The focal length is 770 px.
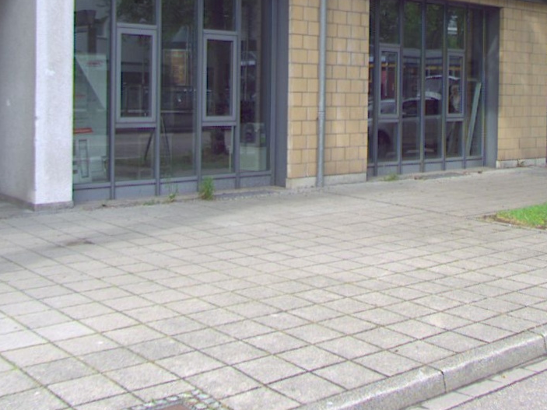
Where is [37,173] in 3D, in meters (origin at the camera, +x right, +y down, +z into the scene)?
(-2.68, -0.36, 8.83)

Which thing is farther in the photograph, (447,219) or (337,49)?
(337,49)

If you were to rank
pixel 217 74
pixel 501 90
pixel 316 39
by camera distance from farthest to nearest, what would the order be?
pixel 217 74 > pixel 501 90 > pixel 316 39

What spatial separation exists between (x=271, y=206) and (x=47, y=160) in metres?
2.66

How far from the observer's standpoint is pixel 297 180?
11.2 metres

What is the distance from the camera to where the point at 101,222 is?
8.17m

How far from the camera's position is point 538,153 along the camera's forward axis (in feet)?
50.2

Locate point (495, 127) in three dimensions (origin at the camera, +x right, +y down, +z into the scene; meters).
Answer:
(4.24, -1.43, 14.66)

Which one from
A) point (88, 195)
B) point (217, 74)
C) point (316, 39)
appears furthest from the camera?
point (217, 74)

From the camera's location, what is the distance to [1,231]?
25.2ft

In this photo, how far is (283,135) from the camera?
11313 mm

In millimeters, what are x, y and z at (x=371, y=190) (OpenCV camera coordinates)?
(1391, -213, 10956)

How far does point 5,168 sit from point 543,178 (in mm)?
8558

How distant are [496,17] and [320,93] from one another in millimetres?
5040

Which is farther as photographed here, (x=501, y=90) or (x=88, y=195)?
(x=501, y=90)

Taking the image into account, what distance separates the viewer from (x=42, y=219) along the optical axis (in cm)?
840

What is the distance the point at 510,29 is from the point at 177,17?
28.8ft

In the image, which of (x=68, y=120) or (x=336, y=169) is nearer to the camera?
(x=68, y=120)

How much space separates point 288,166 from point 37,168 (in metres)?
3.73

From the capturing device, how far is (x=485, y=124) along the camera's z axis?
48.4 feet

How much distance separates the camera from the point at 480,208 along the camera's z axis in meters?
9.60

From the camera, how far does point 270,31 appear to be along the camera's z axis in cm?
1124

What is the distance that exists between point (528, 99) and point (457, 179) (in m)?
3.44
